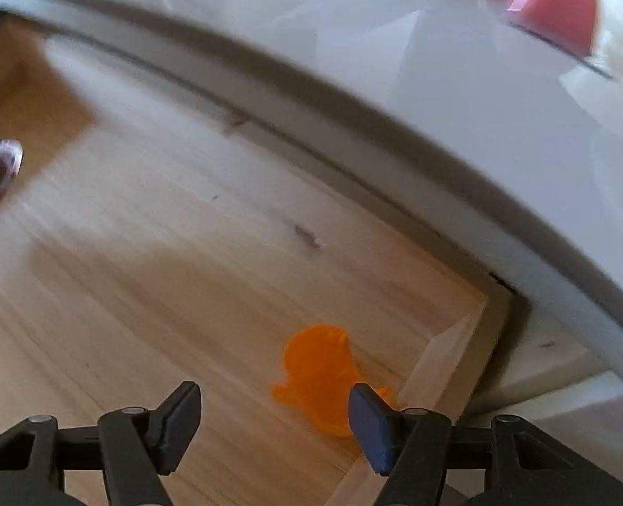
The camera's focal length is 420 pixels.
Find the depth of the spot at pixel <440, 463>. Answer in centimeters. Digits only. 7.0
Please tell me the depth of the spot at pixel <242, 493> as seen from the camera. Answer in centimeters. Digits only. 18.0
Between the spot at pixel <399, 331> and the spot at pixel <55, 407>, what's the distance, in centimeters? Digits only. 19.2
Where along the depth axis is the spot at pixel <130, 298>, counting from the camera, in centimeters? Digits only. 21.7
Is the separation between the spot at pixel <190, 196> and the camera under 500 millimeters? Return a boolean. true
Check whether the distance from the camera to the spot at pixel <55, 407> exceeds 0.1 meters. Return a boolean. true
